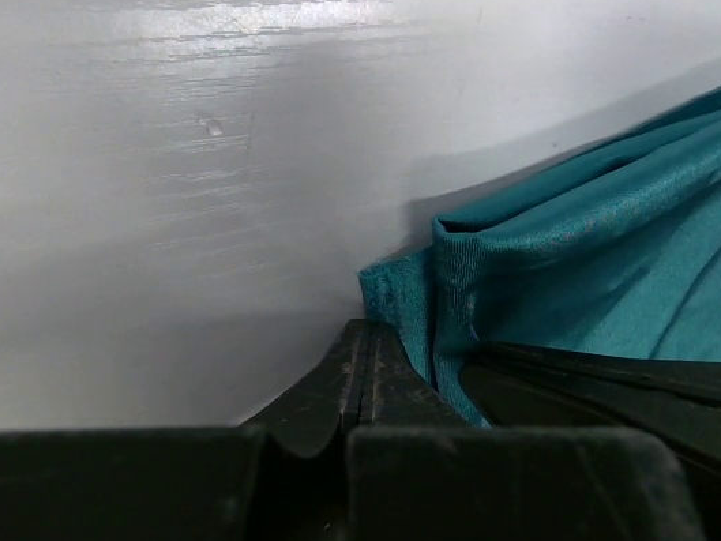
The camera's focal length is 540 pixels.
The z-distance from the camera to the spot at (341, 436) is 72 mm.
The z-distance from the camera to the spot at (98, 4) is 96 mm.
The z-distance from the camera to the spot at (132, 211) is 111 mm.
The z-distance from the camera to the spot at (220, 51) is 109 mm.
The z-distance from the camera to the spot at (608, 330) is 211 mm.
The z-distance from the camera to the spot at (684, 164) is 168 mm.
